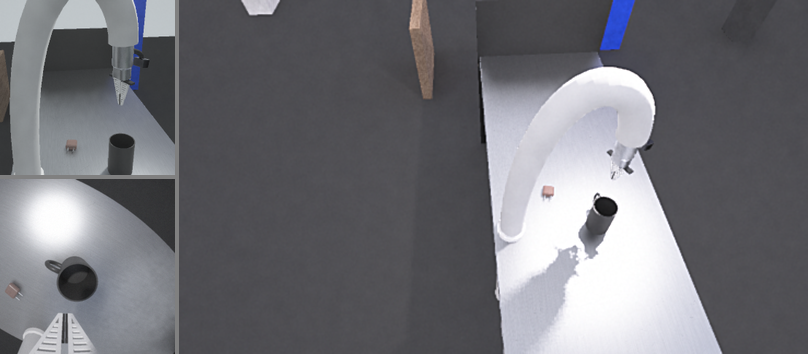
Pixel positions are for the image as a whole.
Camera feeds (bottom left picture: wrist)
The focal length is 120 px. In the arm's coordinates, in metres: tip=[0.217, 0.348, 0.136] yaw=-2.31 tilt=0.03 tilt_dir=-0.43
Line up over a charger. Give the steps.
Charger: pixel (12, 290)
Spot straight below the gripper: (67, 269)
Error right in the picture ≈ -0.154 m
Error up in the picture ≈ -0.066 m
Picture right, in the arm's axes = (cos(yaw), sin(yaw)) = (cos(-2.31), sin(-2.31)) = (-0.674, -0.739)
Picture up, in the arm's axes = (-sin(yaw), cos(yaw)) = (0.739, -0.674)
Move = error right × picture right + error up × picture up = -0.154 × (-0.674, -0.739) + (-0.066) × (0.739, -0.674) = (0.055, 0.158) m
Target = tip + move = (0.217, 0.348) + (0.055, 0.158) = (0.272, 0.506) m
Length of the move = √(0.055² + 0.158²) = 0.167 m
Lined up before the move (within 0.02 m)? 0.167 ≥ 0.02, so no
